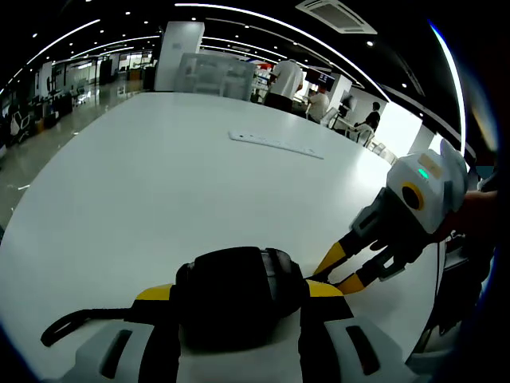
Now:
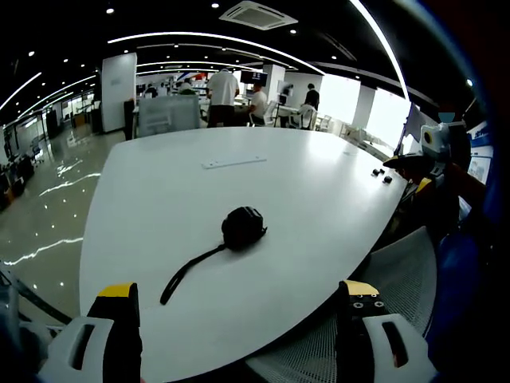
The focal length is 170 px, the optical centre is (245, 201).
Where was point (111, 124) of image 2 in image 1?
[164, 84]
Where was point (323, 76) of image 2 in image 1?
[388, 103]
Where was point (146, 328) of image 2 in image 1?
out of view
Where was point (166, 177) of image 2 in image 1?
[163, 134]
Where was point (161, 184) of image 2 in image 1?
[148, 141]
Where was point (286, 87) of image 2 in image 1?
[350, 97]
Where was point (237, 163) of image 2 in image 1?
[280, 148]
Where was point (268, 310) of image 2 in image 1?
out of view
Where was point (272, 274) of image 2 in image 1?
out of view
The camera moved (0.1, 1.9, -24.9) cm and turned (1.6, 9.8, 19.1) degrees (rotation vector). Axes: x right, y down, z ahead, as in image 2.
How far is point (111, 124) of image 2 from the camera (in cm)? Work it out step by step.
Same point in image 1: (164, 84)
Lens distortion: too large to triangulate
Depth by eye ≈ 377.6 cm
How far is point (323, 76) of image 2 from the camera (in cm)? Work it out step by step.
Same point in image 1: (388, 103)
Lens distortion: too large to triangulate
Depth by eye ≈ 441.2 cm
